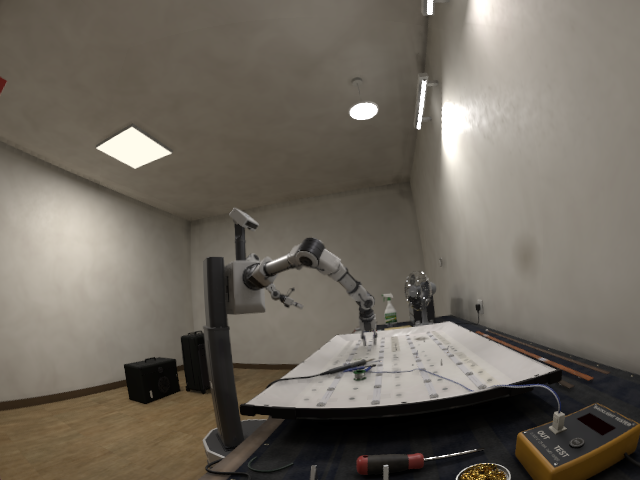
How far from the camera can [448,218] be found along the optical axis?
2.110m

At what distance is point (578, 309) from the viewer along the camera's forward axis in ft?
1.845

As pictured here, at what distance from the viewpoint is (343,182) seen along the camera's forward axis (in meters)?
3.916

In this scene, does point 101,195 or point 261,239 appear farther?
point 261,239

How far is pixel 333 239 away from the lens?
4.156 meters

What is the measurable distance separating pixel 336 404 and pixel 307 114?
7.564 feet

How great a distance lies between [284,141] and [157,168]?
60.03 inches

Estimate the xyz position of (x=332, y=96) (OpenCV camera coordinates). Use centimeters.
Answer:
(10.2, -116.7, 210.8)

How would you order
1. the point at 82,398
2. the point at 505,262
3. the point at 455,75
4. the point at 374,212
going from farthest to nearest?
the point at 374,212 → the point at 82,398 → the point at 455,75 → the point at 505,262

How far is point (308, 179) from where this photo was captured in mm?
3709

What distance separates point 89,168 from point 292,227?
3001 mm

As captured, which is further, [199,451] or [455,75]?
[199,451]

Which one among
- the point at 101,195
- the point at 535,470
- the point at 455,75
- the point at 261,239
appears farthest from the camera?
the point at 261,239

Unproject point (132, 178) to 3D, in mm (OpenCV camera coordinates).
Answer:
(-2315, -759, 2921)

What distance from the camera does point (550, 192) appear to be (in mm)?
676

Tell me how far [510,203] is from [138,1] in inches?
83.85

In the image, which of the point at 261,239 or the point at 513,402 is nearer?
the point at 513,402

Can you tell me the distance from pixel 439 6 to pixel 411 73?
776 millimetres

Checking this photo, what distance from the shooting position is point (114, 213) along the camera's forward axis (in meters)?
3.100

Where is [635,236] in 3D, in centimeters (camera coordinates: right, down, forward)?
(66.8, -0.7, 33.1)

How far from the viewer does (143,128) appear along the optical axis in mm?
2084

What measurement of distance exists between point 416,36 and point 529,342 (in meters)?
1.868

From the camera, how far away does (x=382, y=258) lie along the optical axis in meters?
3.939
